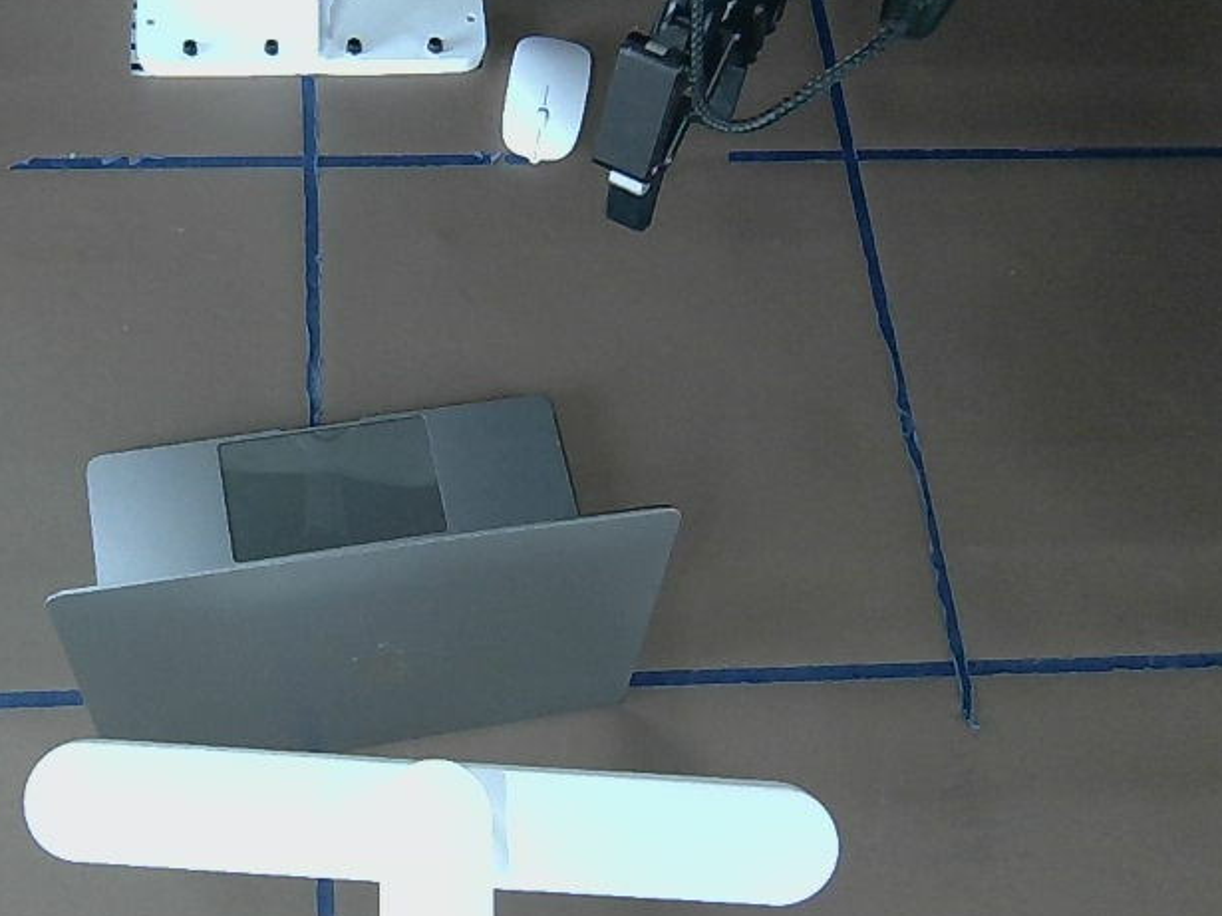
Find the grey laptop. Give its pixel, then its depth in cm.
(410, 579), 66.4 cm
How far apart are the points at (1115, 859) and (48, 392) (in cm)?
72.6
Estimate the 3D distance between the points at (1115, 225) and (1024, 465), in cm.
22.5
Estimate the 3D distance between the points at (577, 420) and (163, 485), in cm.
27.6
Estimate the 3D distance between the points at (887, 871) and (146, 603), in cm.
46.6
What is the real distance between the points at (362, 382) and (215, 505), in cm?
13.3
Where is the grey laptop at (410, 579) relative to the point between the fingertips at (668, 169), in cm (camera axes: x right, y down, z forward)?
-12.4, 19.6, 0.6
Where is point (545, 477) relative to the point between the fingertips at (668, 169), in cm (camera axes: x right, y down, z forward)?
-3.7, 14.0, 23.0
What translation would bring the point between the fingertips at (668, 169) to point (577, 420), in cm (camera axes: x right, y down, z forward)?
-1.2, 10.0, 26.2
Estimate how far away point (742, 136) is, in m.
1.022
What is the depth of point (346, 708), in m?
0.764
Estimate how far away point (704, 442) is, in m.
0.918
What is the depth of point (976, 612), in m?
0.877
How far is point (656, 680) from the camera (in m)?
0.845
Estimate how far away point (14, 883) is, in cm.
78.2
